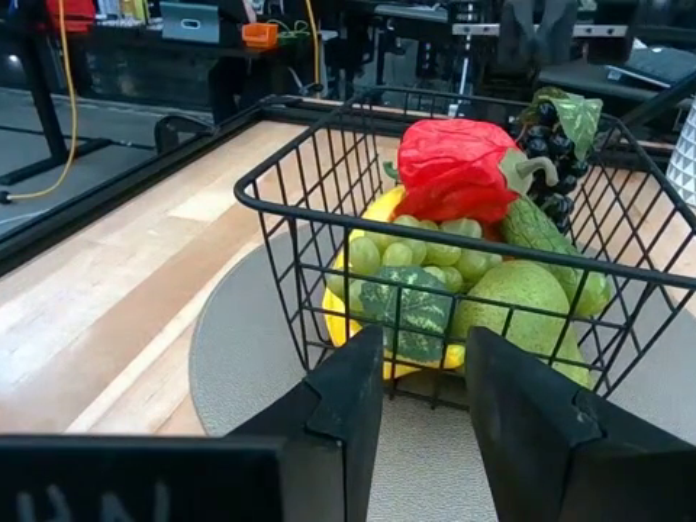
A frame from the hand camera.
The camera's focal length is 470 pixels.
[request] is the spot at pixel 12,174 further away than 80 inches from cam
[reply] yes
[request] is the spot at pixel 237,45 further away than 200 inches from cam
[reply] no
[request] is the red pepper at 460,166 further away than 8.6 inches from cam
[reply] yes
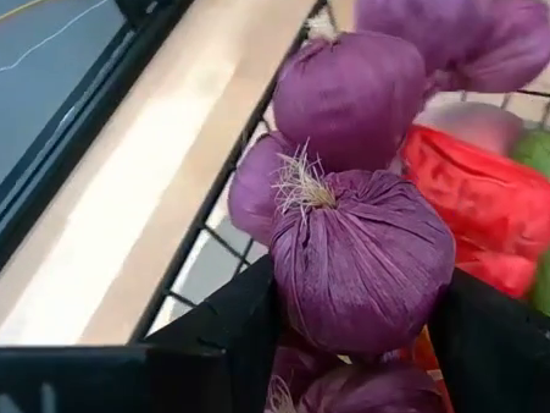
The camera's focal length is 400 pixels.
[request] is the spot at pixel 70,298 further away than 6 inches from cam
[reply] yes
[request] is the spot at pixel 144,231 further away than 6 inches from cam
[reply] yes
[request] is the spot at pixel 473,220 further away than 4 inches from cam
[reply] yes
